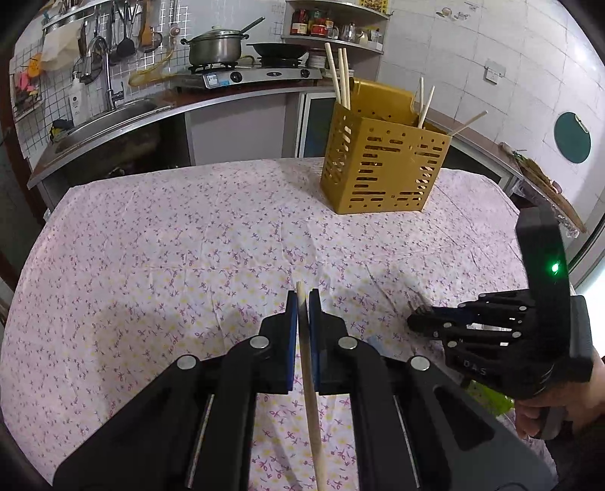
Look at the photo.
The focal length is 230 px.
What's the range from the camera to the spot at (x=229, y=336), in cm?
Around 17.0 centimetres.
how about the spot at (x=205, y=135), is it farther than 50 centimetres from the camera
yes
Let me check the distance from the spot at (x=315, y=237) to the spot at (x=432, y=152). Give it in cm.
Estimated: 19.0 centimetres.
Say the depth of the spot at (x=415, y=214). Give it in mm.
319 millimetres.
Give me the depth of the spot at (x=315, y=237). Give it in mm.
Its depth is about 256 millimetres.
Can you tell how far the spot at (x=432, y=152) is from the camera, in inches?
Roughly 10.0 inches.
